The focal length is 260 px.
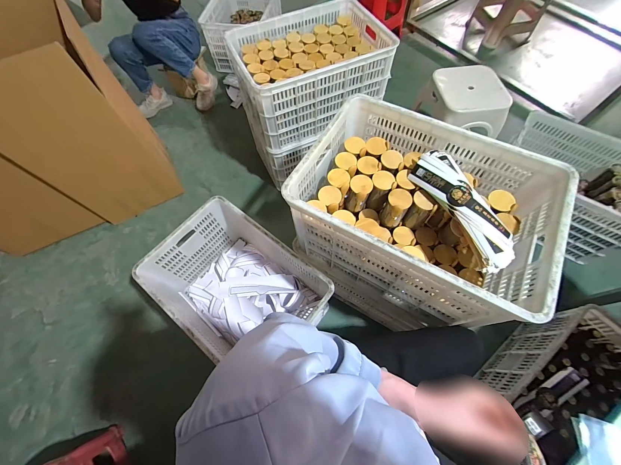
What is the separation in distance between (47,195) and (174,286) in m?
0.821

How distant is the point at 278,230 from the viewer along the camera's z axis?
143.5 cm

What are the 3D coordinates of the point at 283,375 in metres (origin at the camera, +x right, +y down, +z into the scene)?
(-0.019, 0.103, 0.189)

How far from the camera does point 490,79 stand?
1.108 metres

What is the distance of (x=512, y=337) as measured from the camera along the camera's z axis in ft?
3.673

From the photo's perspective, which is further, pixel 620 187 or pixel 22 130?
pixel 620 187

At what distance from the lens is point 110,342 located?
3.743 feet

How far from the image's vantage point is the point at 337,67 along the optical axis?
0.977 metres

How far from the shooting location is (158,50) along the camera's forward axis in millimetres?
1316

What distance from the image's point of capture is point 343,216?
717 mm

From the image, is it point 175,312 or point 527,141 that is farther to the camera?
point 527,141

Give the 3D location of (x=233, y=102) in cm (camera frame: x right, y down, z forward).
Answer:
(-49.8, -84.2, 170.5)

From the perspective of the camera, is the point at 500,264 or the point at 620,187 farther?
the point at 620,187

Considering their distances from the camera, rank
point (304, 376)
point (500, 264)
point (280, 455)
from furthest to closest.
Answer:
point (500, 264)
point (304, 376)
point (280, 455)

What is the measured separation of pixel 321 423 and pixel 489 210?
69.5 centimetres

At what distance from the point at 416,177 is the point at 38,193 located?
5.521 feet

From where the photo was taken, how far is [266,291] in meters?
1.152

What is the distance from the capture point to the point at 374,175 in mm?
784

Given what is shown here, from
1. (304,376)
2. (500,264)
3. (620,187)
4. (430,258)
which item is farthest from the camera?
(620,187)

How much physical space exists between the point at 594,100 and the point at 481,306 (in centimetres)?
181.5

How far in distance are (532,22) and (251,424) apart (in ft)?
8.668

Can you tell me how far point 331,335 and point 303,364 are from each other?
0.249m

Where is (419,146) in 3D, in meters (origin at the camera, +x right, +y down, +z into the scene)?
(0.331, -0.262, 0.798)
